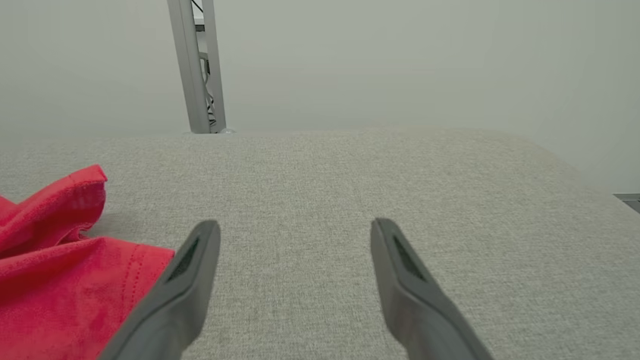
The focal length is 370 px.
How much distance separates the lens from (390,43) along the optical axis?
2.118 ft

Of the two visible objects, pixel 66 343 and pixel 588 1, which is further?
pixel 588 1

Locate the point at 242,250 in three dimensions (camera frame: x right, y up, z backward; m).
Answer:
(-0.048, -0.044, -0.227)

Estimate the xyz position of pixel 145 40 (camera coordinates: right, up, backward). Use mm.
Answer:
(-280, 225, -588)

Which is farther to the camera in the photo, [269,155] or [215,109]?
[215,109]

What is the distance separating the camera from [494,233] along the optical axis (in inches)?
10.33

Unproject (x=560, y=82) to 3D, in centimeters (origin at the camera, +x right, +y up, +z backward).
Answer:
(42.8, 17.3, -70.7)

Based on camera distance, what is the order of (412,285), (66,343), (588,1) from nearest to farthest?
1. (412,285)
2. (66,343)
3. (588,1)

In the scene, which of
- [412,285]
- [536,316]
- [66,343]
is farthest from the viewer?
[536,316]

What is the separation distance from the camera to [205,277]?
0.086m

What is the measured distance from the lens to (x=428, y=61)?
666mm

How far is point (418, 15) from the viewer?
0.627 metres

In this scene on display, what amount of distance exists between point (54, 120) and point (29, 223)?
0.551m

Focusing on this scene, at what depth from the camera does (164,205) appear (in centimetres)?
26.2

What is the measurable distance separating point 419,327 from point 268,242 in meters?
0.170

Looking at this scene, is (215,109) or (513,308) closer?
(513,308)

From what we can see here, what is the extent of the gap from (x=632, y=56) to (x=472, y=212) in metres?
0.644

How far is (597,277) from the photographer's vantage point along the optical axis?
9.12 inches

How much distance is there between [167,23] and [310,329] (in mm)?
565

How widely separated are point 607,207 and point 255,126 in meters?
0.539

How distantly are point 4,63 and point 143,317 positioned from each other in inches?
28.61

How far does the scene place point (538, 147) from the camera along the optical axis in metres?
0.404

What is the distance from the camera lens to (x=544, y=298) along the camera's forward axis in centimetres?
21.2
